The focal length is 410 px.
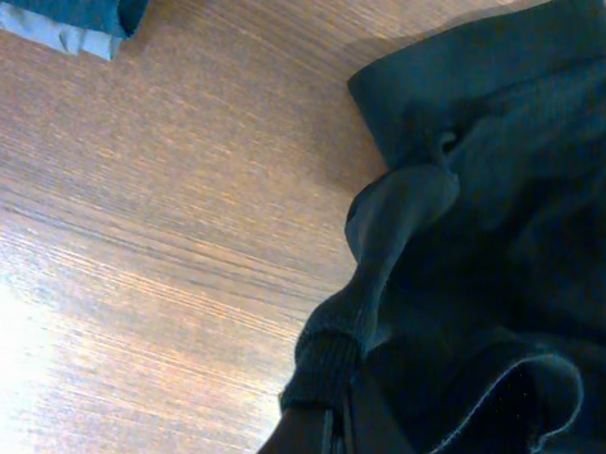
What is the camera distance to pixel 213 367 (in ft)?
1.01

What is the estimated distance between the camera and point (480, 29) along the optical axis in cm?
28.8

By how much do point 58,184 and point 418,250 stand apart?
25.1 centimetres

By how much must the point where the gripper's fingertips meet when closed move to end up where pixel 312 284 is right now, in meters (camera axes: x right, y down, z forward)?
(-0.001, 0.009, 0.213)

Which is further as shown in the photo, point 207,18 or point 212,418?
point 212,418

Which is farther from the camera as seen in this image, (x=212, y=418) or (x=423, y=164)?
(x=212, y=418)

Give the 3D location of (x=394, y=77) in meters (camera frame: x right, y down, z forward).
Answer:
(0.065, -0.106, 0.286)

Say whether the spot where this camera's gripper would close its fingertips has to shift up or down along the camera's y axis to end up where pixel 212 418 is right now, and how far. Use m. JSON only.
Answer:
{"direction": "down", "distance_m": 0.110}

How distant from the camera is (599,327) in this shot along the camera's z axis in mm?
303

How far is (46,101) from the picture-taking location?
10.99 inches

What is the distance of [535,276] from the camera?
30.5 cm

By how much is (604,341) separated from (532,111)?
19.2cm

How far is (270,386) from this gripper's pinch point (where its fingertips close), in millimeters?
239

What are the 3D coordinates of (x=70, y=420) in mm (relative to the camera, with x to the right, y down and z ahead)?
(-164, 138, 305)

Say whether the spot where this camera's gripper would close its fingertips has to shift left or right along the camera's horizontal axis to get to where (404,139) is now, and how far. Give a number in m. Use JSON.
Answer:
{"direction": "right", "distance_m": 0.065}

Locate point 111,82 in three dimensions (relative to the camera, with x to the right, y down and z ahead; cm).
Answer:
(-12.4, -9.5, 28.1)

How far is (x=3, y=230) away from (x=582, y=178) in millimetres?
418

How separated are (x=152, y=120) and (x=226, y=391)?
0.20 meters

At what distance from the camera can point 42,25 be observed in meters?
0.25

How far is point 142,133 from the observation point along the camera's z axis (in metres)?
0.29

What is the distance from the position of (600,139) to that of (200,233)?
1.031 ft

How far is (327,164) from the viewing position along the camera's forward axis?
29.8 cm

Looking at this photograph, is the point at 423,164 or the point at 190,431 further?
the point at 190,431

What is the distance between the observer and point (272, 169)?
0.29m

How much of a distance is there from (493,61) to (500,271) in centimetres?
15.9
